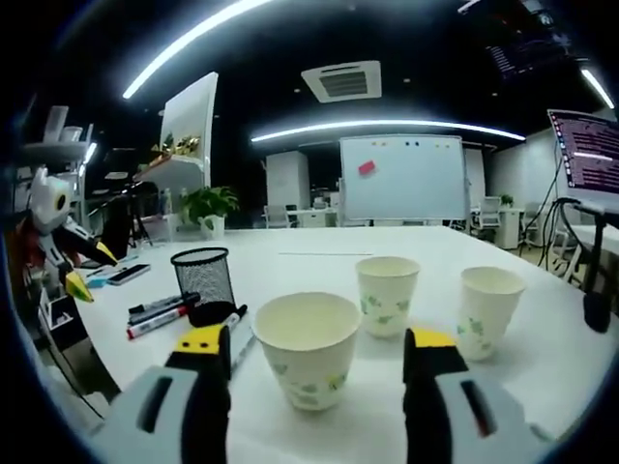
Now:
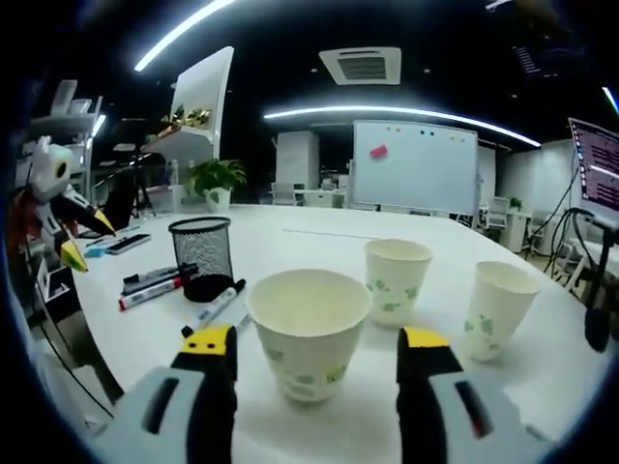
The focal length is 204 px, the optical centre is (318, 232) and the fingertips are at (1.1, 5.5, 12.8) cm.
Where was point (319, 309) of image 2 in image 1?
[316, 327]
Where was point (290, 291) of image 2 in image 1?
[290, 313]
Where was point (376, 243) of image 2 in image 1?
[366, 261]
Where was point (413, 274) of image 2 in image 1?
[402, 287]
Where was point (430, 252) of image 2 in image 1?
[418, 265]
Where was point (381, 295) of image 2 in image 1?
[374, 310]
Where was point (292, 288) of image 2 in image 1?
[291, 310]
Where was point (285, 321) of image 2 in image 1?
[287, 339]
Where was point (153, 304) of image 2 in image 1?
[160, 333]
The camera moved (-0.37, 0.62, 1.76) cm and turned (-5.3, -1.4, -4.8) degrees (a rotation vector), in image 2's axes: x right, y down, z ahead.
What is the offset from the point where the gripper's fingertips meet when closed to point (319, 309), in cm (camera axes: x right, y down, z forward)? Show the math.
In image 1: (316, 327)
Lens distortion: small
Corrected for the turn = (316, 327) rotated by (5.3, 1.4, 4.8) degrees = (314, 305)
Parallax in x = 314 - 319 = -5 px, too small to triangulate
Depth ≈ 14.1 cm
Right of the camera ≈ 0.0 cm
Down from the camera ≈ 5.6 cm
From the fingertips = (right, down, depth) - fingertips = (0.0, 5.6, 14.1) - (1.1, 5.5, 12.8) = (-1.1, 0.1, 1.3) cm
Would closing now pinch that exact spot? maybe
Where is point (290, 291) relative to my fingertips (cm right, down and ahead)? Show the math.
In image 1: (290, 313)
Lens distortion: small
Corrected for the turn = (290, 313) rotated by (5.3, 1.4, 4.8) degrees = (290, 289)
Parallax in y = 289 - 291 = -2 px, too small to triangulate
Depth ≈ 13.9 cm
Right of the camera ≈ -2.0 cm
Down from the camera ≈ 4.2 cm
From the fingertips = (right, down, depth) - fingertips = (-2.0, 4.2, 13.9) - (1.1, 5.5, 12.8) = (-3.1, -1.3, 1.1) cm
Would closing now pinch that exact spot? maybe
